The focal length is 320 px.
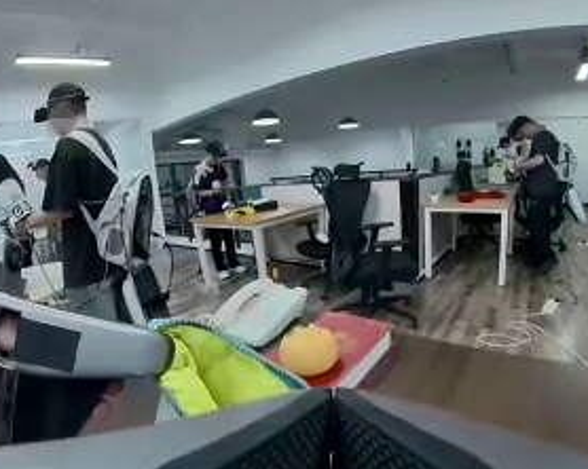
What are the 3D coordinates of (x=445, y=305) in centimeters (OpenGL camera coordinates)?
(120.1, -57.2, -233.5)

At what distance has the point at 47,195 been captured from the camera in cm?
116.8

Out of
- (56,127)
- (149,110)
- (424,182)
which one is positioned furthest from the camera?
(149,110)

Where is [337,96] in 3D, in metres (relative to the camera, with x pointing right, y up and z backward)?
(0.727, 2.457, -5.355)

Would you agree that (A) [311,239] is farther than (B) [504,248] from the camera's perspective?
Yes

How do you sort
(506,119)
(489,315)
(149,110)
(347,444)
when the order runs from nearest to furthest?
1. (347,444)
2. (489,315)
3. (506,119)
4. (149,110)

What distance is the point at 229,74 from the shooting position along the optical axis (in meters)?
3.834

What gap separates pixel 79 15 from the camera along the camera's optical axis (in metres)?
3.219

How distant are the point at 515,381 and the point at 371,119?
17.607ft

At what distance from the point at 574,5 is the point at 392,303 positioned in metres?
2.758

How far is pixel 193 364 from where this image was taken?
0.178 metres

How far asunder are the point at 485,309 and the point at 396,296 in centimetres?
70.8

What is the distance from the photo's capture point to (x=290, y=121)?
5807 millimetres

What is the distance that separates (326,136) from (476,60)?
3017 mm

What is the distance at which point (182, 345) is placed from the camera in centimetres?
17.8

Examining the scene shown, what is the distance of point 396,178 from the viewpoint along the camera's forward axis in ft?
9.004

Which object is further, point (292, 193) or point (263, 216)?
point (292, 193)

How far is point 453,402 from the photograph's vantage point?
43.3 cm

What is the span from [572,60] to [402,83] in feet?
9.559

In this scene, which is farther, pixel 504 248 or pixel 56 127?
pixel 504 248

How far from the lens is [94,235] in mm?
1290

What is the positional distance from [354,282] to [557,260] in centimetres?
257.2

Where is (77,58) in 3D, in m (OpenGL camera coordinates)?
(-2.862, 2.262, -3.513)
